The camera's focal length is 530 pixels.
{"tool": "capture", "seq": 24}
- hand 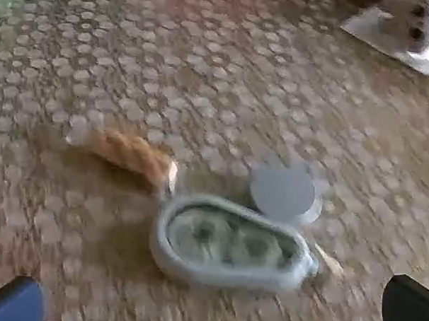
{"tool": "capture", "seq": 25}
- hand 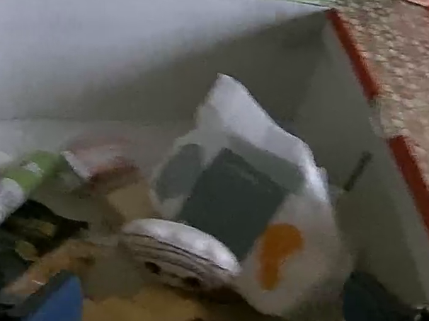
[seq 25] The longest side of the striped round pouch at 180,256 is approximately 5.6 centimeters.
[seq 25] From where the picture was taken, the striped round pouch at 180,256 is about 22.9 centimeters away.
